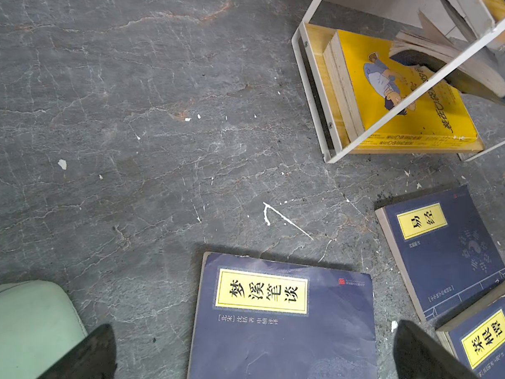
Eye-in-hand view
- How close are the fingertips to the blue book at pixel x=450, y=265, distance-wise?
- 38.3 cm
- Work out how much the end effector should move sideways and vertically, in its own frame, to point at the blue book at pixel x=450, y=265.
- right: 26.1 cm, down: 17.1 cm
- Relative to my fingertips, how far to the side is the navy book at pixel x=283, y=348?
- right: 2.7 cm
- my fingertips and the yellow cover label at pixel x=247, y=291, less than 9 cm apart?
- no
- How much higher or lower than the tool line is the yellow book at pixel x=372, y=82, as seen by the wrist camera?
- up: 3.3 cm
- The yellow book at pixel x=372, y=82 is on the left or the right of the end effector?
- right
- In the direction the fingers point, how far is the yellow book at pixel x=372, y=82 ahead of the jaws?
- 31.3 cm
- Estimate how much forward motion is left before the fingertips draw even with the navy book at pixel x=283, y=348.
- 10.5 cm
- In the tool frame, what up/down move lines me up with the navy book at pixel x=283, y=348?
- down: 15.6 cm
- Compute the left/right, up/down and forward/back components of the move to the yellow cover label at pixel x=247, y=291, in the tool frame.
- left: 0.7 cm, down: 11.5 cm, forward: 13.1 cm
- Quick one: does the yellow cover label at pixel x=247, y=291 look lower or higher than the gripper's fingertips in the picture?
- higher
